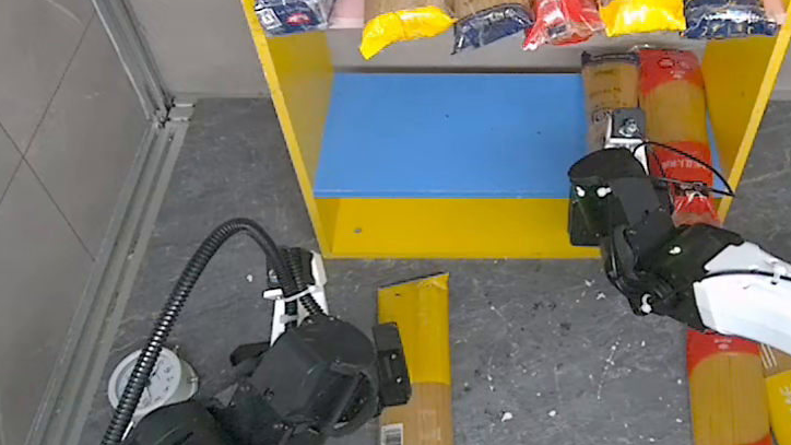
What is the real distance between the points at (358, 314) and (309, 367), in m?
0.505
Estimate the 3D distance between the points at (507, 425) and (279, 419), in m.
0.444
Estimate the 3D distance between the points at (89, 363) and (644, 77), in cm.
77.8
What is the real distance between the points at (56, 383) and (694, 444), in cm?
77.7
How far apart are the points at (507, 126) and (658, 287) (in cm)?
38.3
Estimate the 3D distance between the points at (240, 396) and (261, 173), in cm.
66.0
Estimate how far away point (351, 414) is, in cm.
54.2
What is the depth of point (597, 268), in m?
1.040
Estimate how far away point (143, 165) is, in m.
1.215
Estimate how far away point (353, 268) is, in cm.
104.2
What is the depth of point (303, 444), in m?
0.529
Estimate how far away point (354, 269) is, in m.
1.042
